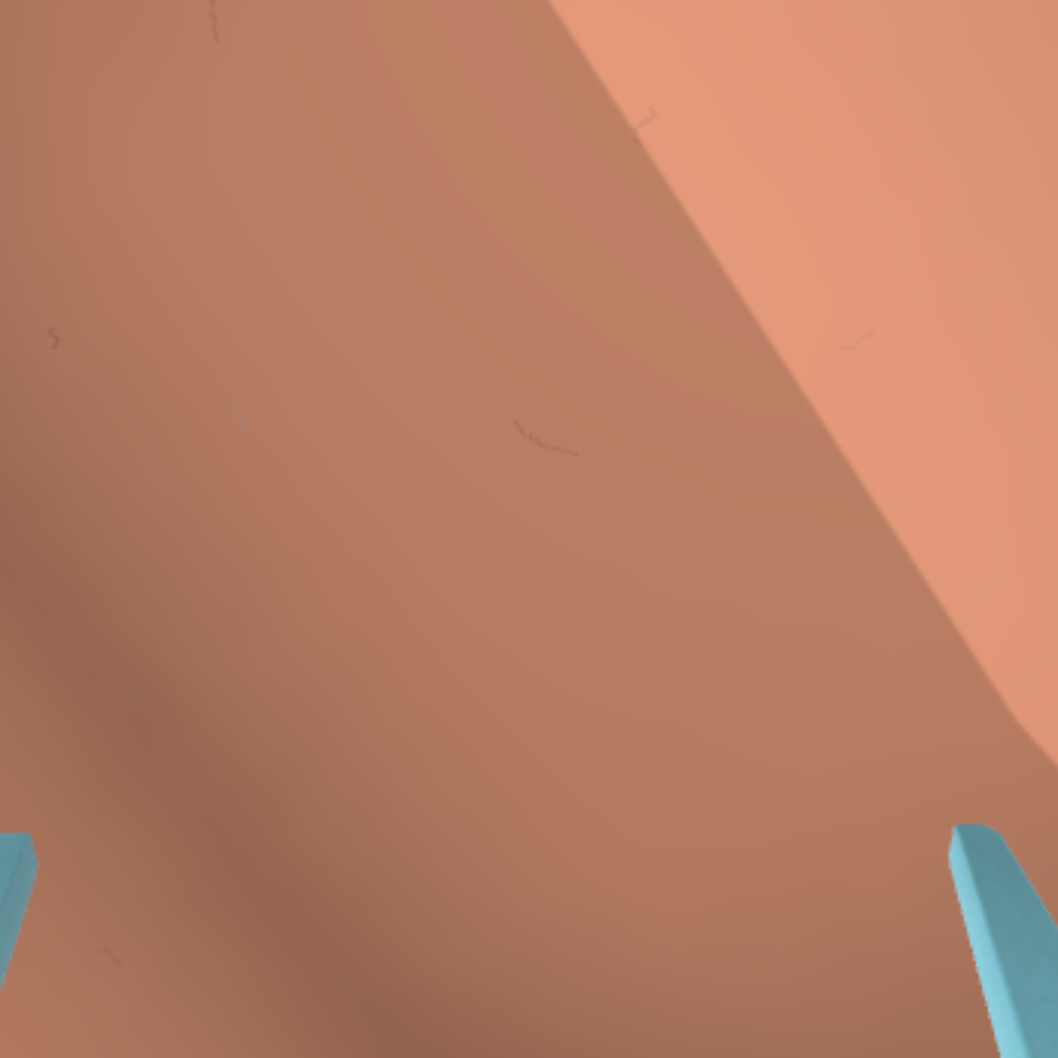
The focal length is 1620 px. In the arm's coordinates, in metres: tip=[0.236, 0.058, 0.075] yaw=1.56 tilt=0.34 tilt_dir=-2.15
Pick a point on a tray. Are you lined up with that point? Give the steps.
Tray: at (539, 433)
Where the gripper would land: (601, 630)
Offset right in the image ≈ -0.005 m
Offset up in the image ≈ 0.018 m
Image right, in the arm's axes = (cos(yaw), sin(yaw)) = (cos(1.56), sin(1.56)) = (0.011, 1.000)
Image up, in the arm's axes = (-sin(yaw), cos(yaw)) = (-1.000, 0.011)
Move = offset right · image right + offset up · image up = -0.005 · (0.011, 1.000) + 0.018 · (-1.000, 0.011) = (-0.018, -0.005) m
Goal = tip + move = (0.236, 0.058) + (-0.018, -0.005) = (0.218, 0.053) m
Length of the move = √((-0.018)² + (-0.005)²) = 0.019 m
Lined up (within 0.02 m)? 0.019 < 0.02, so yes
